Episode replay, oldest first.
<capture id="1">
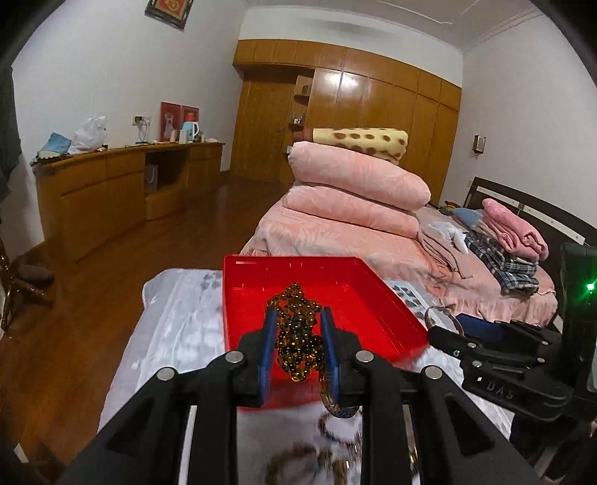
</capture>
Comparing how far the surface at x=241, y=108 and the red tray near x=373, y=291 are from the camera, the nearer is the red tray near x=373, y=291.
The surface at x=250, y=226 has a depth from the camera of 191.7 centimeters.
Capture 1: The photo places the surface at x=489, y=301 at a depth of 78.3 centimeters.
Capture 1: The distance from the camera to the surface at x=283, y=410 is 20.5 centimeters.
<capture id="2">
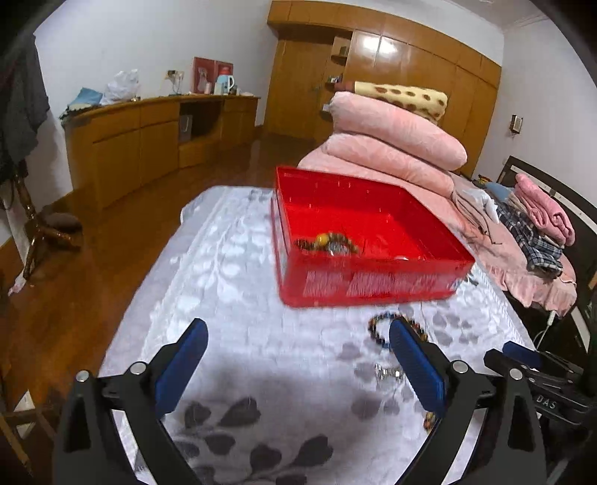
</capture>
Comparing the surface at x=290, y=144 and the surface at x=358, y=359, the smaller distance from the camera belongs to the surface at x=358, y=359.
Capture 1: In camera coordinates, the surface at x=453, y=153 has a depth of 266.6 centimeters.
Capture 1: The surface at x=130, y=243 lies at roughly 126.3 centimeters from the camera.
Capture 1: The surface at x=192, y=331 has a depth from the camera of 27.8 centimeters.
